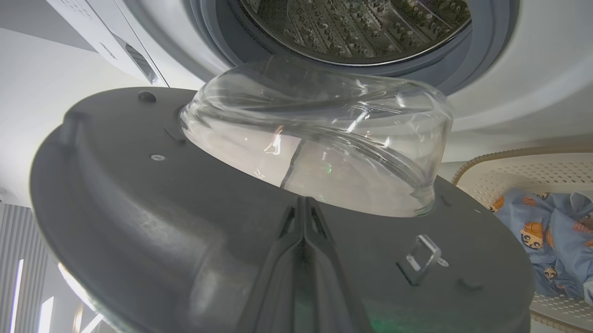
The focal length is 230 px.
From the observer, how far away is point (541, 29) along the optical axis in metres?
0.143

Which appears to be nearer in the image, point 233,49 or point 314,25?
point 233,49

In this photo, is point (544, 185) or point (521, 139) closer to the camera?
point (521, 139)

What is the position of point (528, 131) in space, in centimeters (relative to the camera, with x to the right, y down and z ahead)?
(30.0, -4.6, 27.8)

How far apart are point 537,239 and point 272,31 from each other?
55.4cm

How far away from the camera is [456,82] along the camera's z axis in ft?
0.803

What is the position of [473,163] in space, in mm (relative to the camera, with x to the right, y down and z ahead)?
(319, -6, 397)

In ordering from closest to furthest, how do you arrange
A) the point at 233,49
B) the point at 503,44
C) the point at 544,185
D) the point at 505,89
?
the point at 503,44 < the point at 505,89 < the point at 233,49 < the point at 544,185

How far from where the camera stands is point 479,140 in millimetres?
359

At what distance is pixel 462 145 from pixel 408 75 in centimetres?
17.2

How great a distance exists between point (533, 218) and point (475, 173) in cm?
10.9

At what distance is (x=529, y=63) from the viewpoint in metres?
0.180

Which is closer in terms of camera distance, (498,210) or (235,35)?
(235,35)

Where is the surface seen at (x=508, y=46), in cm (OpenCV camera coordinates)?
(16.8, -9.5, 16.9)

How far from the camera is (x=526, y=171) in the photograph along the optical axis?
36.2 cm

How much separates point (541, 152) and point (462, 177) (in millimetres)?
123

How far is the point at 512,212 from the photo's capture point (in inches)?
15.03

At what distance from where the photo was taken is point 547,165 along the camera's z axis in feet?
1.066

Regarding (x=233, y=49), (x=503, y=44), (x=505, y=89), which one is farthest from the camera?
(x=233, y=49)

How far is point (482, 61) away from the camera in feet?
0.625

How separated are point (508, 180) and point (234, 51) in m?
0.520

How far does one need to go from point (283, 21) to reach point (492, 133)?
39.6 centimetres

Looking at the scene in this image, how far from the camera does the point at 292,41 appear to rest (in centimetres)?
42.5
